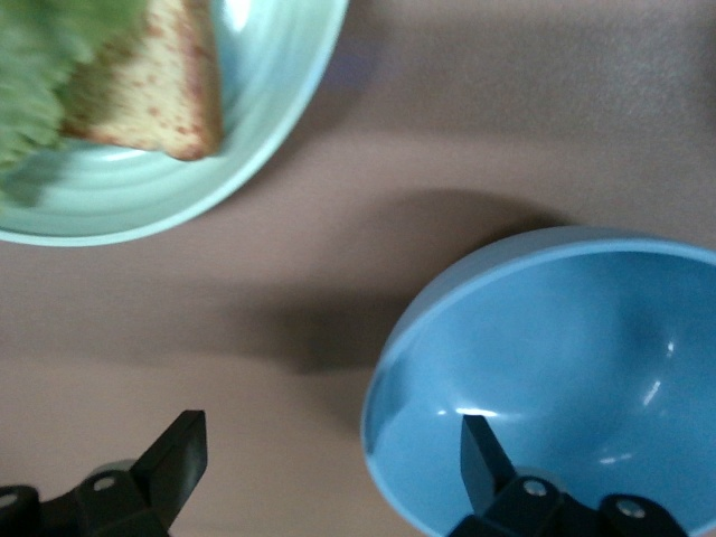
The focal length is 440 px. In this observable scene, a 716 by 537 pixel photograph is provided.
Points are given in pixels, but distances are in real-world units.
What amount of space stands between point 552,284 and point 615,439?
0.069 metres

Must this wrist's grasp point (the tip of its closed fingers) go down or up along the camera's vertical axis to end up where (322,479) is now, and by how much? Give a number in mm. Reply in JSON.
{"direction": "down", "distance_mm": 48}

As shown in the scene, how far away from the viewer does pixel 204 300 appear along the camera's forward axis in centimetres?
18.3

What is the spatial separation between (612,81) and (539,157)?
1.24 inches

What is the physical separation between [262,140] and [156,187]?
0.047 metres

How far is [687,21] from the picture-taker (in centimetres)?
13.3

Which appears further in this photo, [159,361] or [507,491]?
[159,361]

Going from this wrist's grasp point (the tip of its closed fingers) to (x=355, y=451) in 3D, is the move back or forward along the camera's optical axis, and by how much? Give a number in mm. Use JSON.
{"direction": "forward", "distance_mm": 56}

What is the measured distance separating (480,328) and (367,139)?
0.292 feet

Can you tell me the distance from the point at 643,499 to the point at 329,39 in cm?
13.3

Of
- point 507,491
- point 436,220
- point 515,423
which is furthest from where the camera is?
point 515,423

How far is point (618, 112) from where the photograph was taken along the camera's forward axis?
0.477ft

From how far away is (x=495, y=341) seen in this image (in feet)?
0.598

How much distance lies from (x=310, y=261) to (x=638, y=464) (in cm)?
15.0

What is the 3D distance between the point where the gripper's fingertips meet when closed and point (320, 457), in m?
0.068

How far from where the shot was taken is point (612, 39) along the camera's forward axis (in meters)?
0.136

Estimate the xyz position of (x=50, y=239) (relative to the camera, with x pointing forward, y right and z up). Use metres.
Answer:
(0.140, -0.101, 0.011)

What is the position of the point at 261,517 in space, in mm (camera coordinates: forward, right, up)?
(246, -57, -140)

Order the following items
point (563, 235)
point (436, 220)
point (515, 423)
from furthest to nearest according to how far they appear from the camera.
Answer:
point (515, 423), point (436, 220), point (563, 235)

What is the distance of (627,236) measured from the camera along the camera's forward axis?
0.373 feet

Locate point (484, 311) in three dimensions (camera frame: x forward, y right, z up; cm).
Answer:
(17.7, 5.0, -1.6)

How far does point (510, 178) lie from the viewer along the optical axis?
0.512ft

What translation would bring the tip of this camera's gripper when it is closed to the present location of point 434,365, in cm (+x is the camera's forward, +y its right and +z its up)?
(2.0, 4.1, 2.3)

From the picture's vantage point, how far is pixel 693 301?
0.476 feet

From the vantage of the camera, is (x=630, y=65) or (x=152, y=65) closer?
(x=152, y=65)

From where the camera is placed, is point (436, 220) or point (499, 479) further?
point (436, 220)

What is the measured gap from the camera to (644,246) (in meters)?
0.107
